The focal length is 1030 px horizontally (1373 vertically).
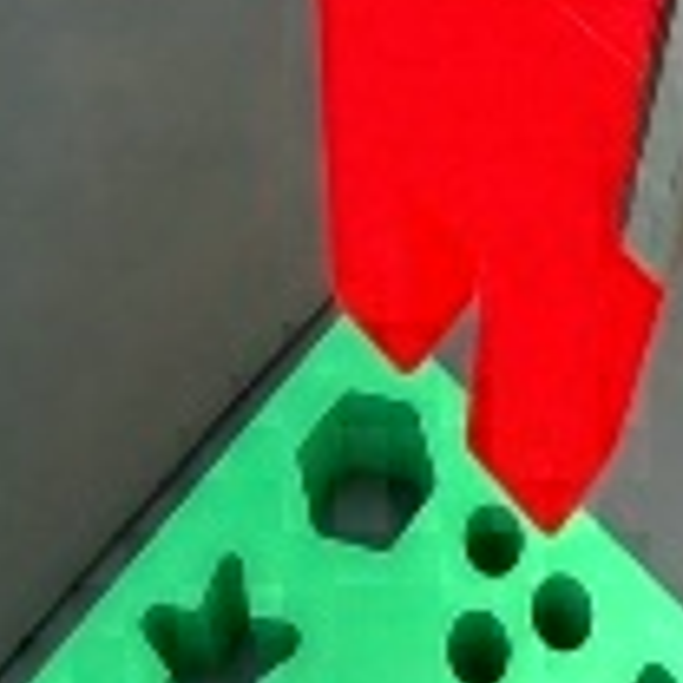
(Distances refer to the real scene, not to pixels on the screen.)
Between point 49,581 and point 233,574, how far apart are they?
8.4 cm

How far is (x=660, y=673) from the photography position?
14.13 inches

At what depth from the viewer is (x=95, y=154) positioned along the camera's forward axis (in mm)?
425

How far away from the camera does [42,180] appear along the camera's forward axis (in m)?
0.42

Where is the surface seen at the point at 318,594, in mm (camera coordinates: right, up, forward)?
(-7, -67, 375)

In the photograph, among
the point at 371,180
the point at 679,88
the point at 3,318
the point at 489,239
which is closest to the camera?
the point at 679,88

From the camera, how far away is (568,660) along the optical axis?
358 mm

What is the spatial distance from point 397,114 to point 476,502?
0.23 m

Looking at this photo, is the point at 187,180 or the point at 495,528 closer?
the point at 495,528

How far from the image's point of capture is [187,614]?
0.38 metres

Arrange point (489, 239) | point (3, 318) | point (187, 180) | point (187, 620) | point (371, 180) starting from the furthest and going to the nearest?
point (187, 180) → point (3, 318) → point (187, 620) → point (371, 180) → point (489, 239)

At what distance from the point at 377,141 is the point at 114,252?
0.27 m

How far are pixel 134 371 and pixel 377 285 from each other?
9.69 inches

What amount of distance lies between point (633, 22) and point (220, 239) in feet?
1.12

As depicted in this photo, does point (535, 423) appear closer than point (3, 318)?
Yes

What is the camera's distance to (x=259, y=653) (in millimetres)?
390

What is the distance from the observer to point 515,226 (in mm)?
163

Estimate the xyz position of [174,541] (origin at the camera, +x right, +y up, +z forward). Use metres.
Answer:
(-0.060, -0.054, 0.387)

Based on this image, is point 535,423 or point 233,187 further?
point 233,187

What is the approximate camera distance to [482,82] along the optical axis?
14.9 centimetres

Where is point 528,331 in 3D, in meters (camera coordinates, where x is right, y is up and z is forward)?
(0.033, 0.001, 0.178)

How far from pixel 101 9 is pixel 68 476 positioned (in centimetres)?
14.3

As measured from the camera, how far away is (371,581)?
0.38m
